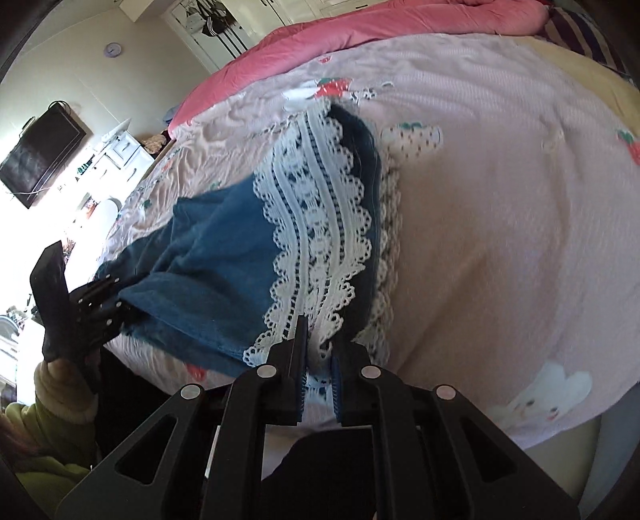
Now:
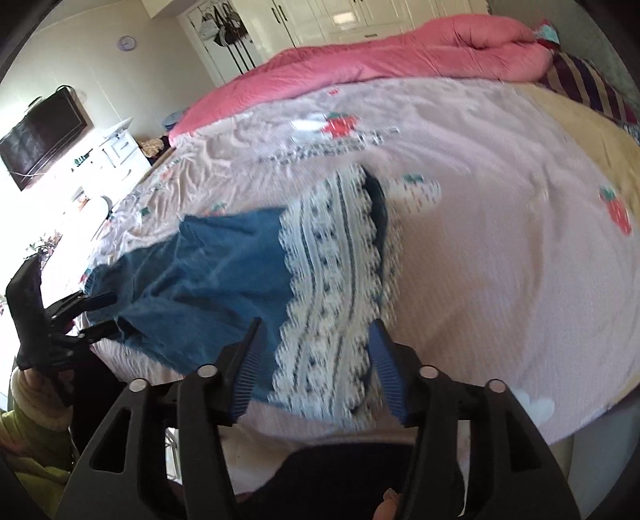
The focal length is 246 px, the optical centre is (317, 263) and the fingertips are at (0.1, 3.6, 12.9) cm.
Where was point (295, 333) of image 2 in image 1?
[285, 289]
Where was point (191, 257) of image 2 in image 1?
[183, 236]
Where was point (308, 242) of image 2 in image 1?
[282, 186]
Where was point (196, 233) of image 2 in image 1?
[188, 212]
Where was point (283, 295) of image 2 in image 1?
[267, 252]
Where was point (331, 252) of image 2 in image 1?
[308, 193]
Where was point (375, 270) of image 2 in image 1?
[362, 203]
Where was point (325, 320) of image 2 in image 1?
[315, 269]
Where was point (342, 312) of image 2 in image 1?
[332, 256]
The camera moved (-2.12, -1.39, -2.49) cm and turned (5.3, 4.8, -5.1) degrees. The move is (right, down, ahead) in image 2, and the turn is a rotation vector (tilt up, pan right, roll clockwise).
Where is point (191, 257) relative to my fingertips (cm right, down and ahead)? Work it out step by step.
Same point in image 1: (183, 236)
Lens distortion: large, but it has little effect on this depth
With the camera's turn undone = (183, 236) rotated by (-5.3, -4.8, 5.1) degrees = (158, 245)
Disparity in x = 158 - 191 = -33 px
Pixels from centre = 158 - 317 = -159 px
Depth = (focal length * move right - pixels from centre * move ahead) / disparity = (246 * (-2.12) - (-159) * (-2.49)) / (-33) = (-521.52 - 395.91) / (-33) = -917.43 / (-33) = 27.8 cm
Right of the camera: about -15.7 cm
Down from the camera: about -0.8 cm
From the fingertips = (right, down, depth) - fingertips = (-15.7, -0.8, 27.8) - (0.1, 3.6, 12.9) = (-15.8, -4.4, 14.9) cm
Between the fingers? no
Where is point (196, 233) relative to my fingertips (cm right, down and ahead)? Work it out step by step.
Same point in image 1: (188, 212)
Lens distortion: large, but it has little effect on this depth
With the camera's turn undone = (188, 212) rotated by (-5.3, -4.8, 5.1) degrees = (167, 221)
Disparity in x = 167 - 196 = -29 px
Pixels from centre = 167 - 317 = -150 px
Depth = (focal length * move right - pixels from centre * move ahead) / disparity = (246 * (-2.12) - (-150) * (-2.49)) / (-29) = (-521.52 - 373.5) / (-29) = -895.02 / (-29) = 30.9 cm
Right of the camera: about -16.8 cm
Down from the camera: about -4.2 cm
From the fingertips = (right, down, depth) - fingertips = (-16.8, -4.2, 30.9) - (0.1, 3.6, 12.9) = (-16.9, -7.8, 18.0) cm
Between the fingers? no
